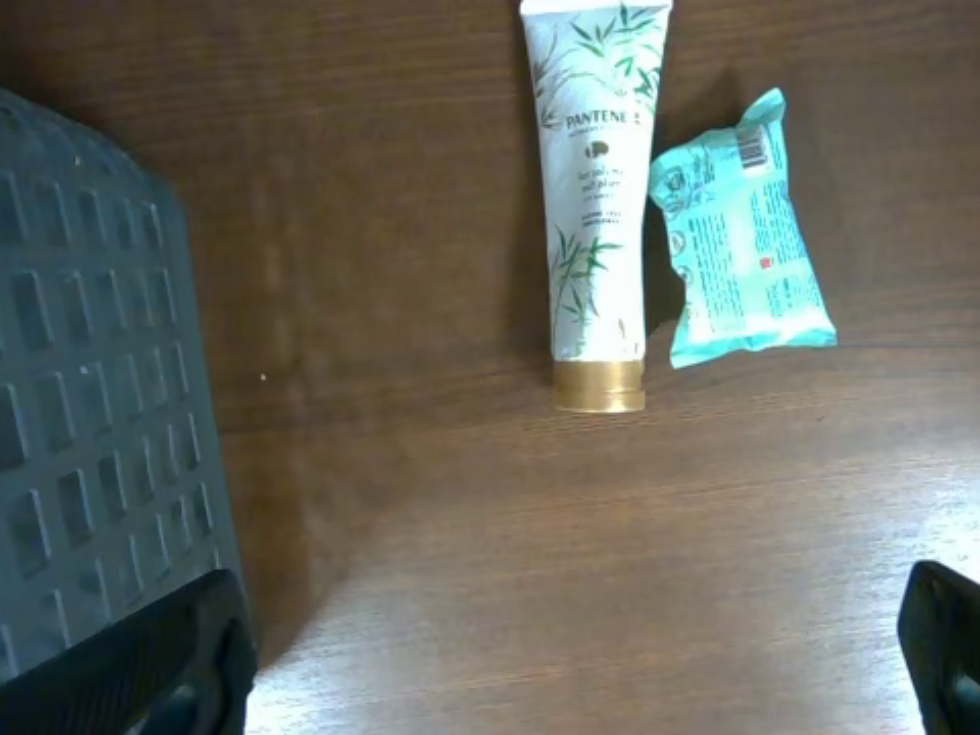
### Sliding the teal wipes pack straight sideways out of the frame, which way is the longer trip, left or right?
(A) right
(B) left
B

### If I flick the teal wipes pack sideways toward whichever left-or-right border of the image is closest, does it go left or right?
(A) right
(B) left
A

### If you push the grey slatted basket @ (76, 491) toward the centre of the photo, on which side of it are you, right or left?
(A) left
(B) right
A

